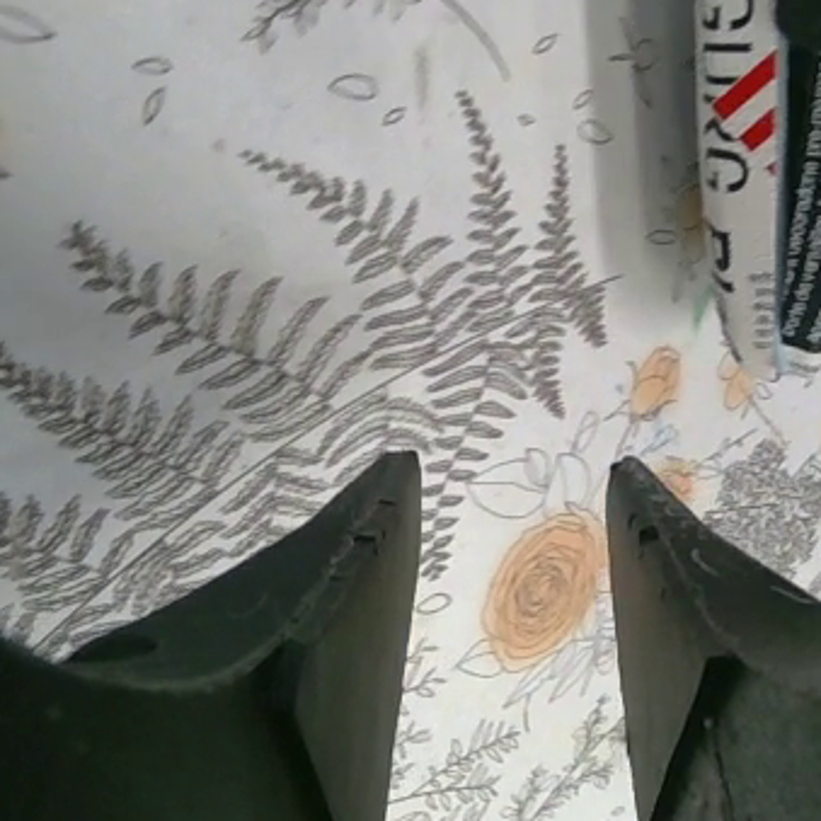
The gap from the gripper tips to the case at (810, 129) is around 3 in.
